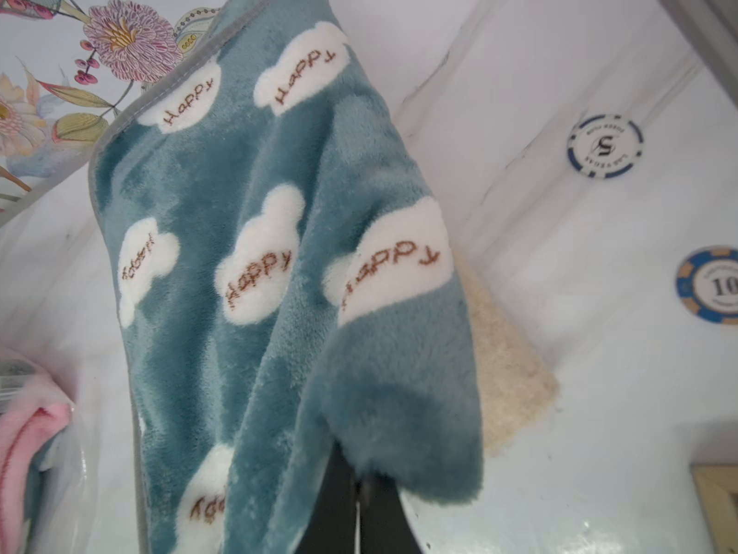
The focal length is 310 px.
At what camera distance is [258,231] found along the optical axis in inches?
7.25

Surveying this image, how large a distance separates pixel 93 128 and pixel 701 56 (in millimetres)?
607

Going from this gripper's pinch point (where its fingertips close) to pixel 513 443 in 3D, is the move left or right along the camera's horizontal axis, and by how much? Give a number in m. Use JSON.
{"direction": "right", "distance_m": 0.095}

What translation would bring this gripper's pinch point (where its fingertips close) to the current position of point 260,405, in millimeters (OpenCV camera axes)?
(-47, 8, 47)

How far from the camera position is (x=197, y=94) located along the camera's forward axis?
0.21 metres

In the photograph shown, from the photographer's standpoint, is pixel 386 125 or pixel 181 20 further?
pixel 181 20

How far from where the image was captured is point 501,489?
20.5 cm

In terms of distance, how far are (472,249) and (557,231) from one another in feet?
0.18

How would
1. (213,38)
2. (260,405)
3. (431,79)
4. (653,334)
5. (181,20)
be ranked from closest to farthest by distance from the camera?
(260,405)
(653,334)
(213,38)
(431,79)
(181,20)

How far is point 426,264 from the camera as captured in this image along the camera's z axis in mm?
115

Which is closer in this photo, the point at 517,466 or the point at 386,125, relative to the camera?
the point at 386,125

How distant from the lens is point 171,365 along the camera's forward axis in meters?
0.19

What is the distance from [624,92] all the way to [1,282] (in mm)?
697

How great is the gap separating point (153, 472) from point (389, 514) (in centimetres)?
18.5

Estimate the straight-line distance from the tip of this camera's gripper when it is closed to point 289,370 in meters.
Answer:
0.06

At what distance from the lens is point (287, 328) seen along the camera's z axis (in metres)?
0.14

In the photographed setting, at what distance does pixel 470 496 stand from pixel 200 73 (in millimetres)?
278

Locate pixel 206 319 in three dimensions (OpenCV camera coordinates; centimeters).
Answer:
(-10.3, 2.4, 19.1)

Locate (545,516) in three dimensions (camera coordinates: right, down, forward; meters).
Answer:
(0.106, 0.135, 0.197)

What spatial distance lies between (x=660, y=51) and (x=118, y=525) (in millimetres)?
565

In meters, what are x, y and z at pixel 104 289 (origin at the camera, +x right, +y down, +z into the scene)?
(-0.295, 0.013, 0.332)

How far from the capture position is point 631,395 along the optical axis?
0.628 feet

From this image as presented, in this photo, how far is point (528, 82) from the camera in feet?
0.75

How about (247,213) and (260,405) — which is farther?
(247,213)

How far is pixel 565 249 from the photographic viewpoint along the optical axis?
0.686ft

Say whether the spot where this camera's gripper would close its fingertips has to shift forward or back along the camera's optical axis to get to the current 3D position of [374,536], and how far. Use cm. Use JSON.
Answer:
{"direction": "back", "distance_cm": 3.8}

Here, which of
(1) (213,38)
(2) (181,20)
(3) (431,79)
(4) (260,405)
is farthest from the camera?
(2) (181,20)
